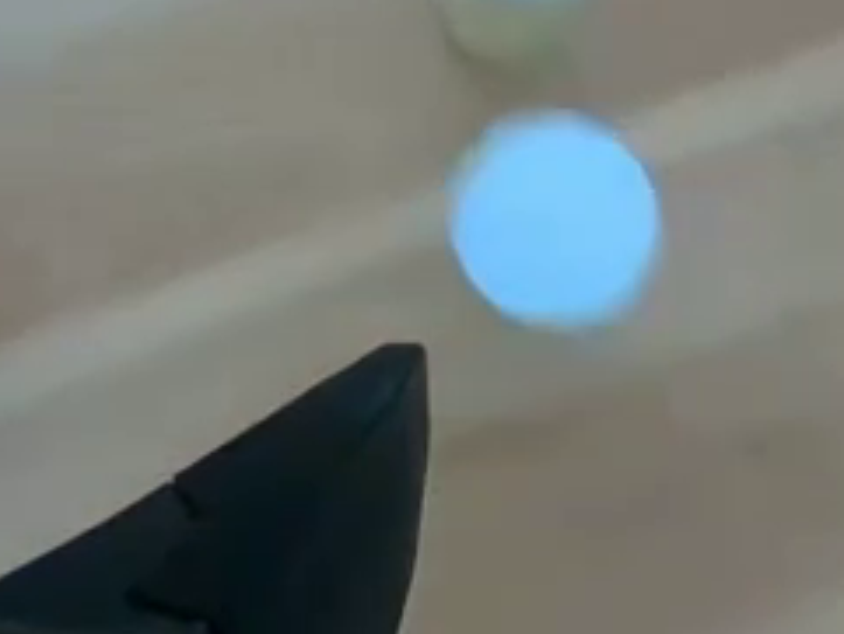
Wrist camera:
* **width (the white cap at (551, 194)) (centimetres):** 3
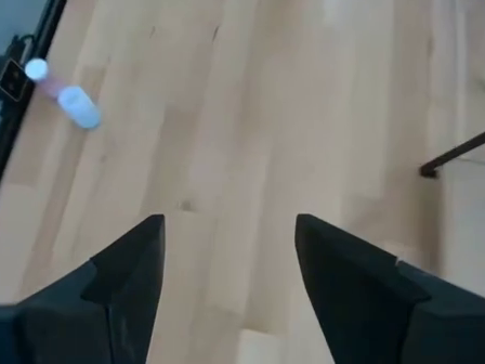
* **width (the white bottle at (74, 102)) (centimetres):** 3
